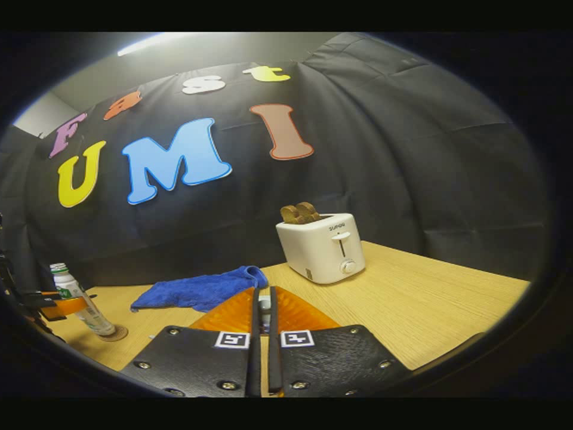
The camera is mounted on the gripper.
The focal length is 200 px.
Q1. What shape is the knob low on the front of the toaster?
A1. Round.

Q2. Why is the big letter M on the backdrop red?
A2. It's actually blue.

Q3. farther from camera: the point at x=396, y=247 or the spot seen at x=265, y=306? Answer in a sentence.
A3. In this photo, of the point at x=396, y=247 and the spot seen at x=265, y=306, the more distant one is the point at x=396, y=247.

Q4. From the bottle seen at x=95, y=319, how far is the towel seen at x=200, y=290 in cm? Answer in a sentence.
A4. The segment joining the bottle seen at x=95, y=319 and the towel seen at x=200, y=290 has a length of 28.7 centimeters.

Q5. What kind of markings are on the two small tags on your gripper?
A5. Black and white square patterns.

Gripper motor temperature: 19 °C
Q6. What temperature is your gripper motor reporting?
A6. My gripper motor is reporting 19 °C.

